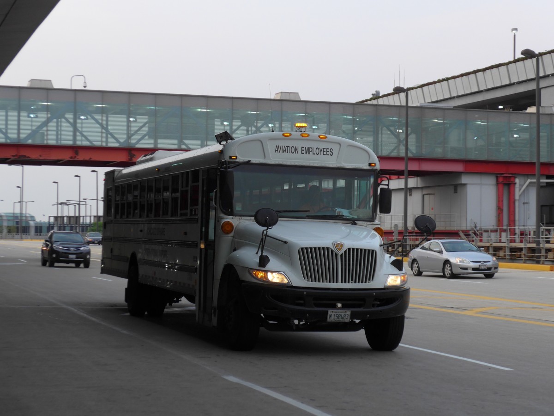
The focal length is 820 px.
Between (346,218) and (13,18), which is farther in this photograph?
(13,18)

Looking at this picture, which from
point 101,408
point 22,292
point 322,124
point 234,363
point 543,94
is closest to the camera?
point 101,408

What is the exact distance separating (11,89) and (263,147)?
149ft

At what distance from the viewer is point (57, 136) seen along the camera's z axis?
2036 inches

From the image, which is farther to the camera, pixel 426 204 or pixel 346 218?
pixel 426 204

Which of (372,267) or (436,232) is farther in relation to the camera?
(436,232)

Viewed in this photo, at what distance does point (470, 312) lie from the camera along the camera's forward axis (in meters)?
16.5

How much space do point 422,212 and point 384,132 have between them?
10.7 m

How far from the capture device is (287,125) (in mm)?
56844

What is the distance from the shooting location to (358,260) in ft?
32.4

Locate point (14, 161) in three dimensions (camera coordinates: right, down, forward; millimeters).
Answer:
(-16606, -2960, 51562)

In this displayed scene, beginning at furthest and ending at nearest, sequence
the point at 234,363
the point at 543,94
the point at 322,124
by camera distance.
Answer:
the point at 543,94
the point at 322,124
the point at 234,363

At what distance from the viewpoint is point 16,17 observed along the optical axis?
14.6 m

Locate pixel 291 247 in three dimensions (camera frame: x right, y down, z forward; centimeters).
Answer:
(17, 46, 971)

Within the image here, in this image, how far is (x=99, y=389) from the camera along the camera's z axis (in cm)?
778

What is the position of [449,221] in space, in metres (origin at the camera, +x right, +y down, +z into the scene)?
(13.10, 1.03, 61.84)

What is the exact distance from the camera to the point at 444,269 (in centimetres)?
2969

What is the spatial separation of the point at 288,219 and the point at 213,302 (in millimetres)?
1446

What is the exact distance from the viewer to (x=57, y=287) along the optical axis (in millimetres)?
22828

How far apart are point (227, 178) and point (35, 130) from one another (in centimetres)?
4368

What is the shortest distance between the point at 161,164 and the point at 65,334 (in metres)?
3.26

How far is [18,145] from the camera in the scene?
50625 millimetres

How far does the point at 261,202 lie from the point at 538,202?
30.4m
